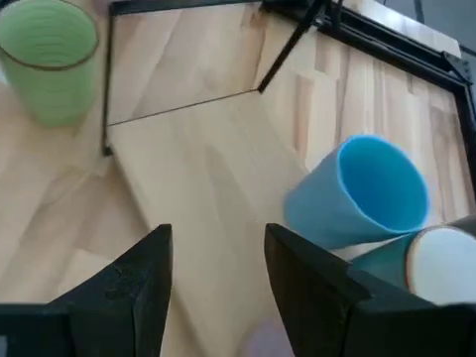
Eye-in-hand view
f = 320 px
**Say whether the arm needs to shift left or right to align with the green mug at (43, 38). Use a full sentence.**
The green mug at (43, 38) lies to the gripper's left.

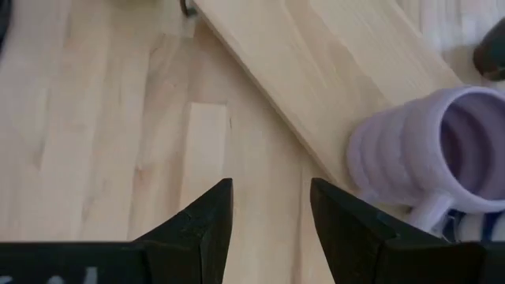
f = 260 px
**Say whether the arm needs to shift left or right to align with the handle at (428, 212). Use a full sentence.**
The handle at (428, 212) lies to the gripper's right.

